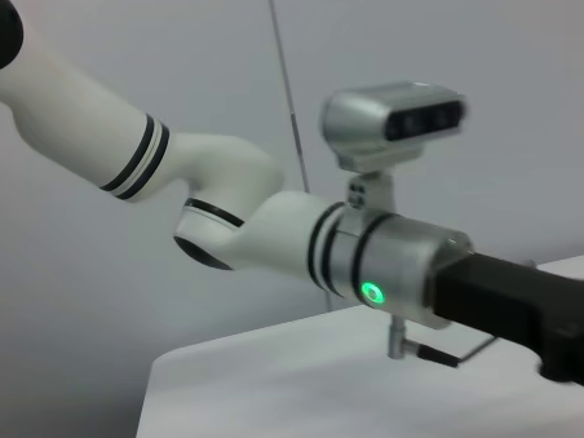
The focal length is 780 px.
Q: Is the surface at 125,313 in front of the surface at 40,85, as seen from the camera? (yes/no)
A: No.
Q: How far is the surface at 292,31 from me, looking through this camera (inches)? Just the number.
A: 31.3
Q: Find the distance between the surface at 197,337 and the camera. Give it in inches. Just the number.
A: 33.5
